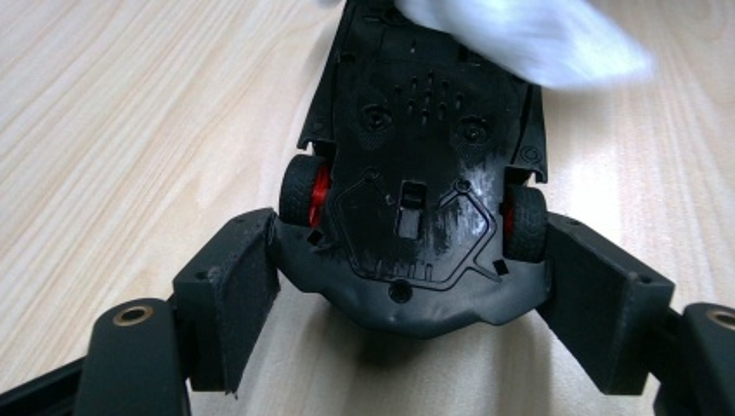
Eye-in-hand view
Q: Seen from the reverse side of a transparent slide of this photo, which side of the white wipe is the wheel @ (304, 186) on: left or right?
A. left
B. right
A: B. right
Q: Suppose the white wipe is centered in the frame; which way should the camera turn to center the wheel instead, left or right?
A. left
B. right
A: A. left
